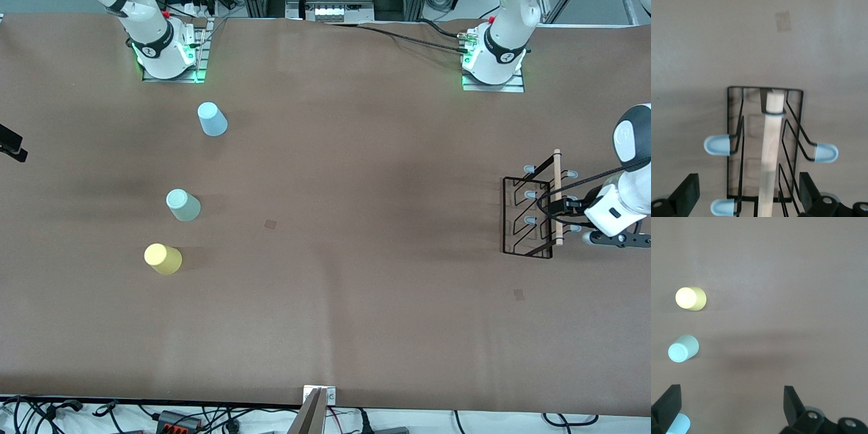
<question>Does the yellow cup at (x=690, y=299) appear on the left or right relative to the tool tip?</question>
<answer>Left.</answer>
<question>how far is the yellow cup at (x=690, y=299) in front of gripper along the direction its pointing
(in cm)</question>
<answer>Approx. 31.5cm.</answer>
